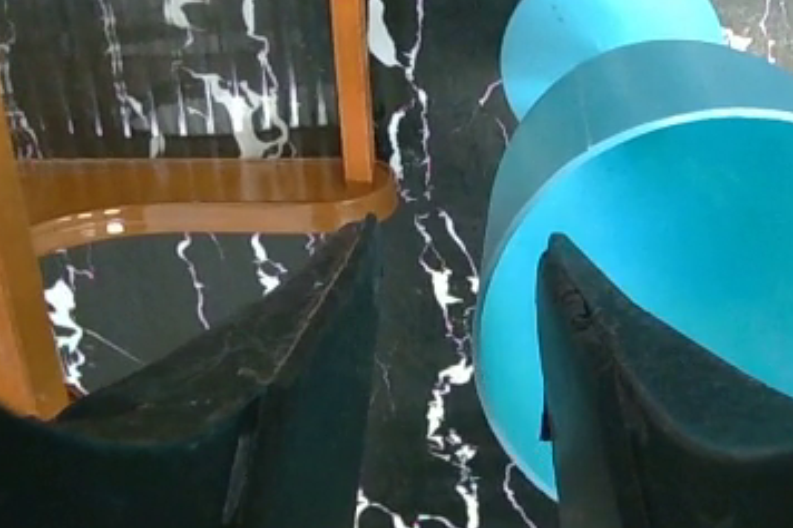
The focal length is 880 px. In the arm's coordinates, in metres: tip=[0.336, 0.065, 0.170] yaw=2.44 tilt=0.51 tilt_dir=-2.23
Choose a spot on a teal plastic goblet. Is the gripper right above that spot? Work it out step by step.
Teal plastic goblet: pixel (716, 246)
Going straight down, the gripper lands at: (474, 35)
Offset right in the picture ~ 0.061 m
Offset up in the picture ~ -0.029 m
Picture right, in the arm's axes = (cos(yaw), sin(yaw)) = (cos(2.44), sin(2.44)) = (-0.764, 0.645)
Picture up, in the arm's axes = (-sin(yaw), cos(yaw)) = (-0.645, -0.764)
Move = offset right * picture right + offset up * picture up = 0.061 * (-0.764, 0.645) + (-0.029) * (-0.645, -0.764) = (-0.028, 0.062) m
New position = tip + move = (0.336, 0.065) + (-0.028, 0.062) = (0.308, 0.127) m
Distance to move = sqrt((-0.028)**2 + 0.062**2) = 0.068 m
Lined up (within 0.02 m)? 0.068 >= 0.02, so no
